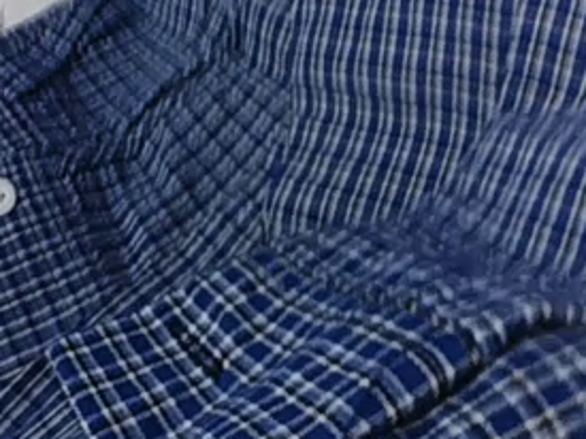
So which is further, pixel <248, 192> or pixel <139, 41>?
pixel <139, 41>
What depth does the camera see pixel <47, 45> at, in cm? A rough figure will do. Just the number.
27
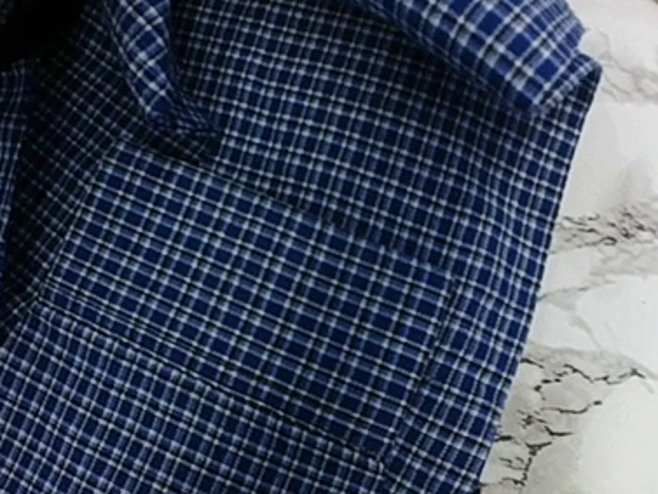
What depth does the camera see pixel <203, 65> at, in cm? A rough figure will do. Just the number.
17
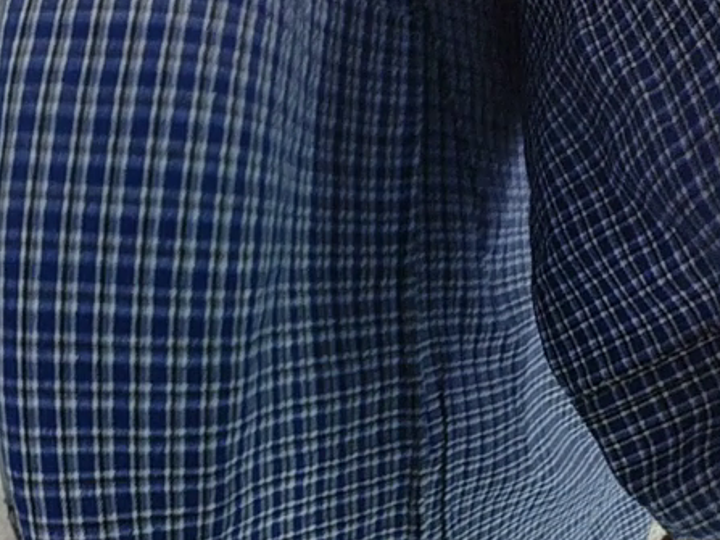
What depth does the camera see pixel <290, 418> at, in cm? A rough figure will do. Just the number.
13
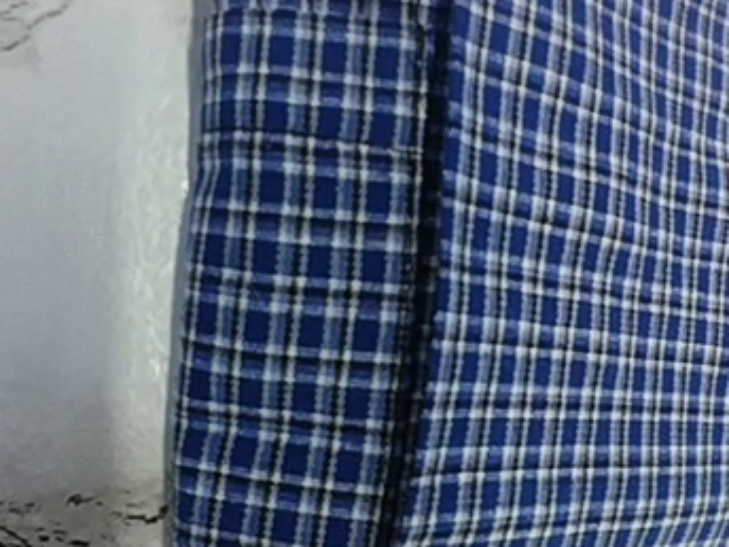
What depth does the camera see pixel <325, 327> at, in cm? A rough figure will do. Just the number.
10
